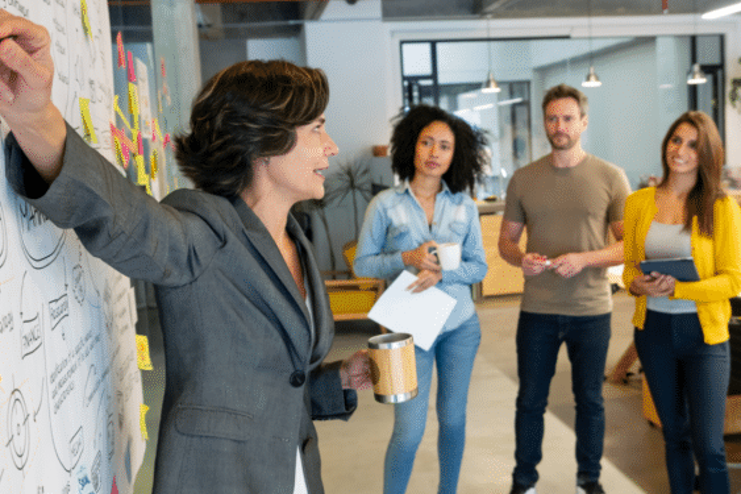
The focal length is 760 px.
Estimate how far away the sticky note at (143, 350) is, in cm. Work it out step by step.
Endpoints: (139, 334), (146, 370)
Physical size: about 7.6 cm
Size in the image = sqrt((146 - 139)^2 + (370 - 334)^2) = 37 px
Depth = focal length * physical size / size in the image = 760 * 7.6 / 37 = 156.1 cm
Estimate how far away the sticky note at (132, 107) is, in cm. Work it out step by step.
Endpoints: (133, 82), (133, 128)
Physical size: about 10.4 cm
Size in the image = 128 - 82 = 46 px
Depth = focal length * physical size / size in the image = 760 * 10.4 / 46 = 171.8 cm
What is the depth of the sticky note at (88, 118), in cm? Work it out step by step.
Endpoints: (82, 97), (92, 144)
Physical size: about 7.4 cm
Size in the image = sqrt((92 - 82)^2 + (144 - 97)^2) = 48 px
Depth = focal length * physical size / size in the image = 760 * 7.4 / 48 = 117.2 cm
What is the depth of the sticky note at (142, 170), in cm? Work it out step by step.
Endpoints: (138, 154), (148, 191)
Physical size: about 9.2 cm
Size in the image = sqrt((148 - 138)^2 + (191 - 154)^2) = 38 px
Depth = focal length * physical size / size in the image = 760 * 9.2 / 38 = 184.0 cm
